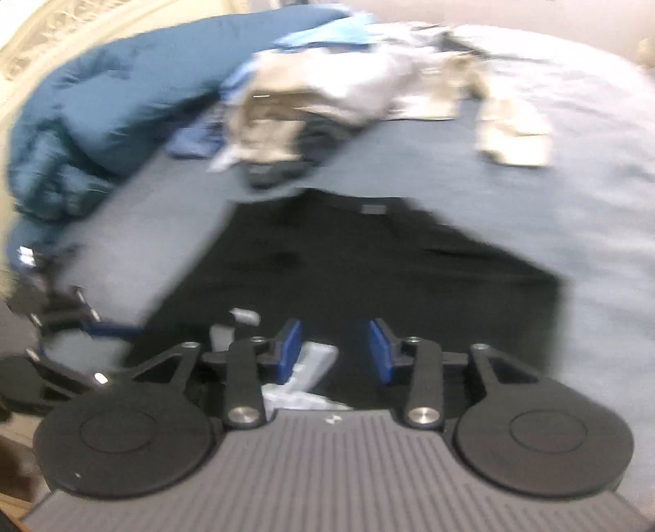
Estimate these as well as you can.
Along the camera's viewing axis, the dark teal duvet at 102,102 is 0.59 m out.
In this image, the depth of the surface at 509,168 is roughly 0.36 m.
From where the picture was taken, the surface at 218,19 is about 0.84 m away.
